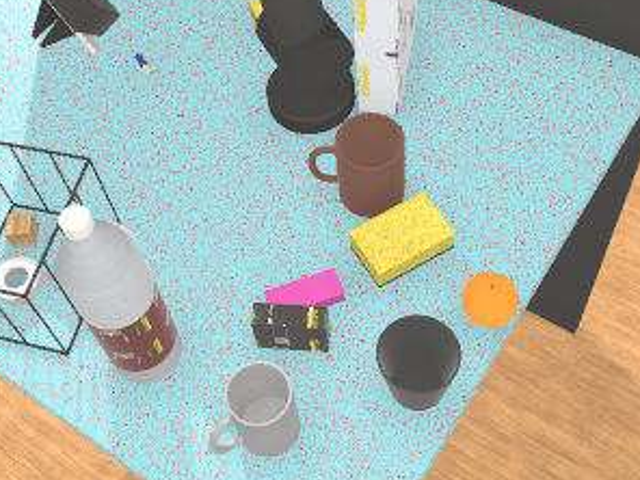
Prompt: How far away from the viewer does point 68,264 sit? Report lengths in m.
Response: 0.901m

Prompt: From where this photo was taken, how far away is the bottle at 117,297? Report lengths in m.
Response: 0.929m

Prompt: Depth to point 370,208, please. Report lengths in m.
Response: 1.189m

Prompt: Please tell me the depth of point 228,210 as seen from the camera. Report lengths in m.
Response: 1.230m

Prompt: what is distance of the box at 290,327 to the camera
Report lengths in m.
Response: 1.068m

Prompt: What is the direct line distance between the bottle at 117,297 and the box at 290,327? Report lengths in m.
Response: 0.223m

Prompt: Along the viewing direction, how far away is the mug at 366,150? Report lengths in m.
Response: 1.221m

